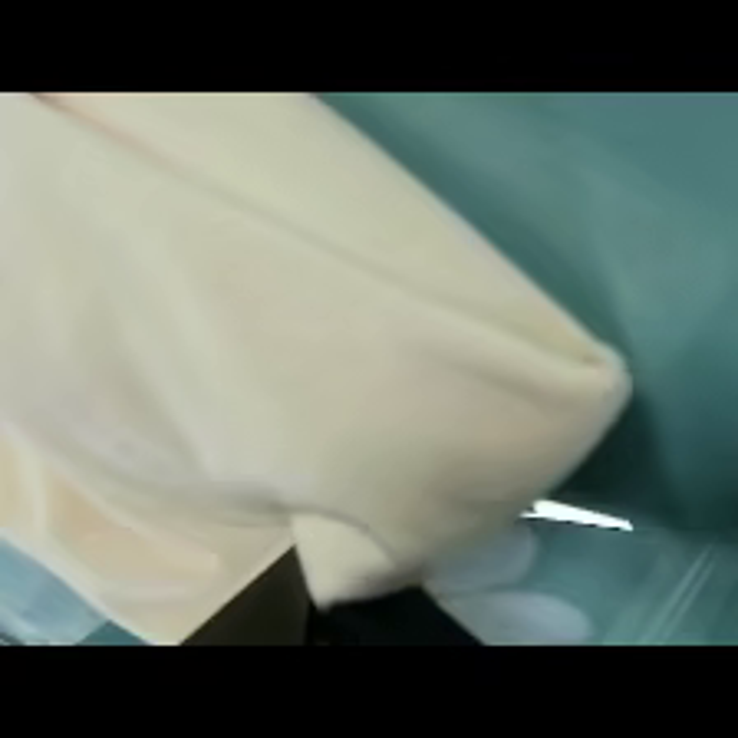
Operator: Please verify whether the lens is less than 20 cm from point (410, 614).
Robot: Yep.
